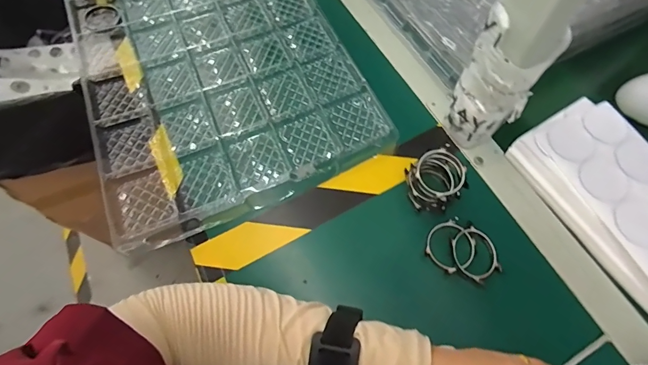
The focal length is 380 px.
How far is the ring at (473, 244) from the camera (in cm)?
36.1
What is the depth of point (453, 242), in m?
0.362
